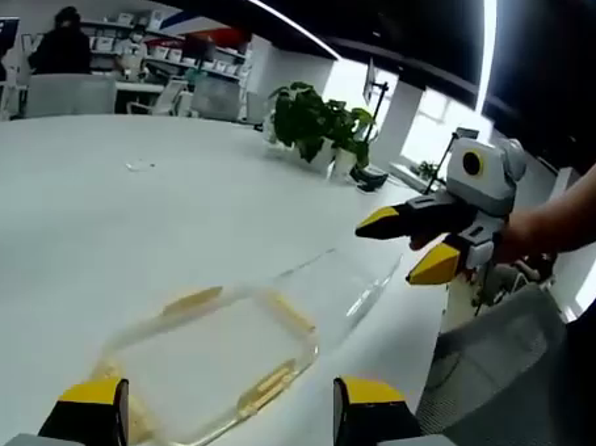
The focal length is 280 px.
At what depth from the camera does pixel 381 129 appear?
5.694 metres

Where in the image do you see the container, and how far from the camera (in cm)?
(210, 362), 19.5 cm

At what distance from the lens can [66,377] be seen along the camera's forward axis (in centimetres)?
12.0

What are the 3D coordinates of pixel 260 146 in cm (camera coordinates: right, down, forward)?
(-13.6, -29.6, 103.6)

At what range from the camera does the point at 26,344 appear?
4.66 inches

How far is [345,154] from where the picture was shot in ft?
3.003

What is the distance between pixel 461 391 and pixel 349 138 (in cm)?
80.4

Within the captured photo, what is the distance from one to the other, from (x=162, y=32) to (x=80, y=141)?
549.8 cm

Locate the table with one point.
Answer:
(55, 235)

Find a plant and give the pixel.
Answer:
(323, 133)

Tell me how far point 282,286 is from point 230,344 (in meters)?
0.116

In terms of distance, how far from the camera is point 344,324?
0.308 meters

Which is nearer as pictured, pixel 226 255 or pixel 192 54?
pixel 226 255

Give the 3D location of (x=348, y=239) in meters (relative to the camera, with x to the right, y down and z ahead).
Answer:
(0.099, 0.030, 0.536)

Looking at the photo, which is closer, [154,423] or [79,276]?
[154,423]

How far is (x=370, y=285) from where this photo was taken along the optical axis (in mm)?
414

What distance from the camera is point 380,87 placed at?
88.00 inches

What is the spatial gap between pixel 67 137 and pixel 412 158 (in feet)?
19.589

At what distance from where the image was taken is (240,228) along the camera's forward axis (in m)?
0.407

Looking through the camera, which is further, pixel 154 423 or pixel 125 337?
pixel 125 337
